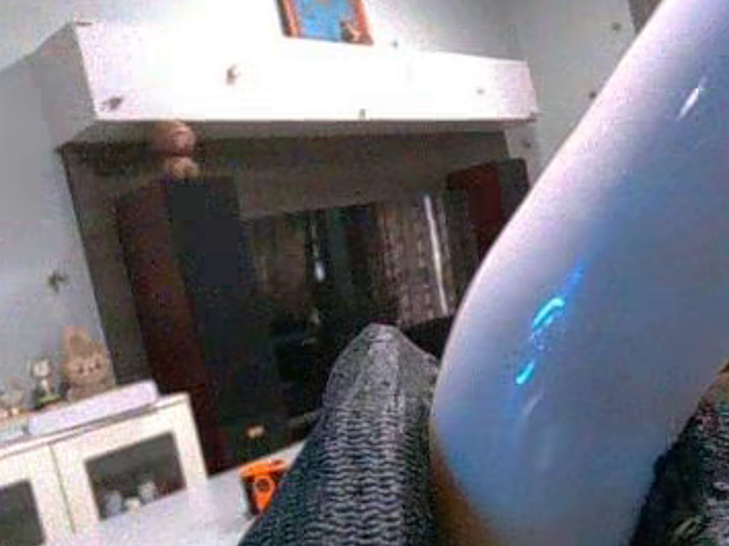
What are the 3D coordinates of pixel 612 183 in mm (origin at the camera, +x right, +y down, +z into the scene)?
(20, -7, 67)

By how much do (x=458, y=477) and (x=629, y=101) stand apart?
0.116 feet

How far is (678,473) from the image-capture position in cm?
6.8

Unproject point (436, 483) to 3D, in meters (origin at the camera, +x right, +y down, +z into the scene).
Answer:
(0.007, 0.019, 0.074)

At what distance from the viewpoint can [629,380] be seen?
66 mm

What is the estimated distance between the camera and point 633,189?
6.5 centimetres

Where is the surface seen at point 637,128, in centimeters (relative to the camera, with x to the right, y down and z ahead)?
(2.2, -1.2, 6.7)

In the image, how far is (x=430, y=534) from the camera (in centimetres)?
6.7

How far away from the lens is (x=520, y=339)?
0.07 meters

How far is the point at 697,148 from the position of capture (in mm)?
63

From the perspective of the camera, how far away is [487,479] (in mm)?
69

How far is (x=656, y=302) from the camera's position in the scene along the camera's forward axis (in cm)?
6.4

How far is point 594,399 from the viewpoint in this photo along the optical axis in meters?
0.07

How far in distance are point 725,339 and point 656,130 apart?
0.02 meters
